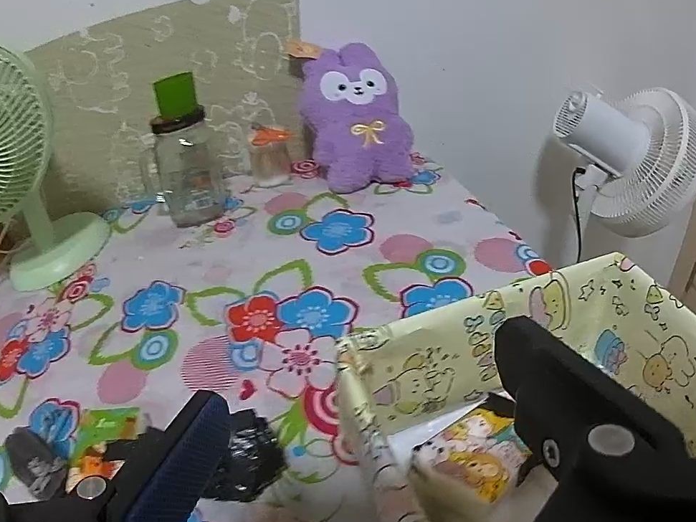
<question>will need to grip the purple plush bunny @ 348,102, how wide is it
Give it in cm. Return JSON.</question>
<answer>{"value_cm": 11.7}</answer>
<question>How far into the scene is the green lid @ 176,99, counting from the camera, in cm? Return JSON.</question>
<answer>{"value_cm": 43.5}</answer>
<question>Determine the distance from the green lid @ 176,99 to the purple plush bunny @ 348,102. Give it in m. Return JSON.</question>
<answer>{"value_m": 0.220}</answer>
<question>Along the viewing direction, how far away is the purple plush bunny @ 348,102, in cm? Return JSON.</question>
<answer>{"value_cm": 54.3}</answer>
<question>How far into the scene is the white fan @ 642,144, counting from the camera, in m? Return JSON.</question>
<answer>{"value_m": 0.665}</answer>
